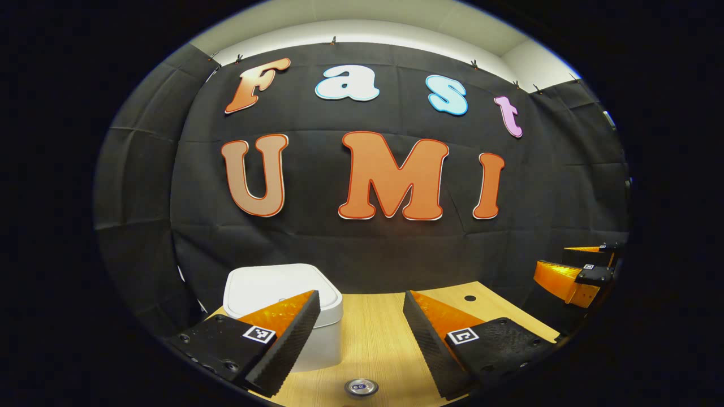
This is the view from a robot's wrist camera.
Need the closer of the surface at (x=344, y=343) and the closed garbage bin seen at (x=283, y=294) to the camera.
The closed garbage bin seen at (x=283, y=294).
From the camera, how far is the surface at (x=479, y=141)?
57.2 cm.
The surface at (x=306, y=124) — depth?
54.3 cm.
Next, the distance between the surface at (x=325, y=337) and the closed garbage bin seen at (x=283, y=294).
12.9 cm.
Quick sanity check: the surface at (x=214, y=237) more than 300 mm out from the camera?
Yes.
